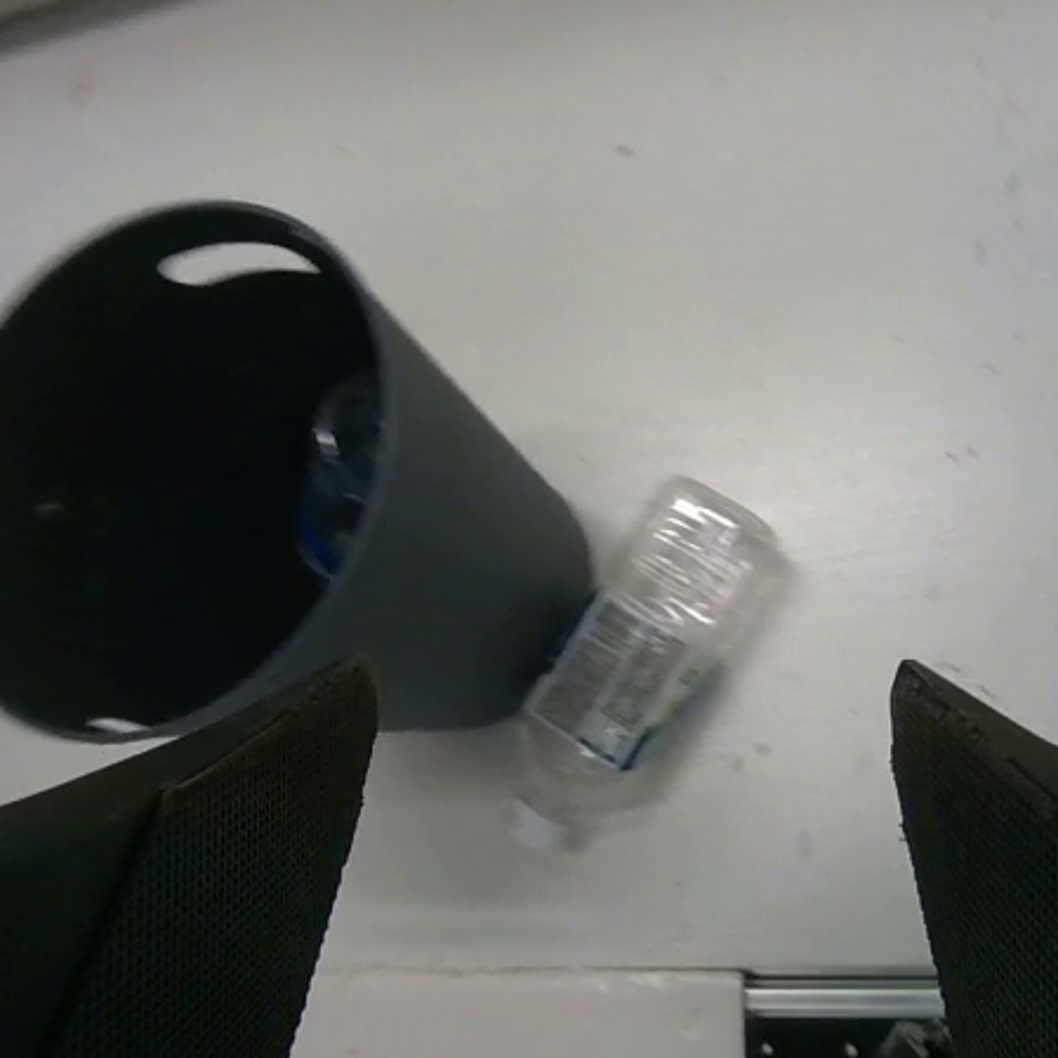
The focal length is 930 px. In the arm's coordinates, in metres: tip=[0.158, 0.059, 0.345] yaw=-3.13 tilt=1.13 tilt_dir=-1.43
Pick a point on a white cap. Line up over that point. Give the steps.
White cap: at (536, 830)
Going straight down, the gripper lands at: (828, 755)
Gap right in the picture ≈ -0.139 m
Gap up in the picture ≈ -0.038 m
Picture right, in the arm's axes = (cos(yaw), sin(yaw)) = (cos(-3.13), sin(-3.13)) = (-1.000, -0.012)
Picture up, in the arm's axes = (-sin(yaw), cos(yaw)) = (0.012, -1.000)
Move = gap right × picture right + gap up × picture up = -0.139 × (-1.000, -0.012) + (-0.038) × (0.012, -1.000) = (0.139, 0.040) m
Goal = tip + move = (0.158, 0.059) + (0.139, 0.040) = (0.297, 0.099) m
Distance to move = √(0.139² + 0.040²) = 0.145 m
Lined up before moving (within 0.02 m)? 0.145 ≥ 0.02, so no
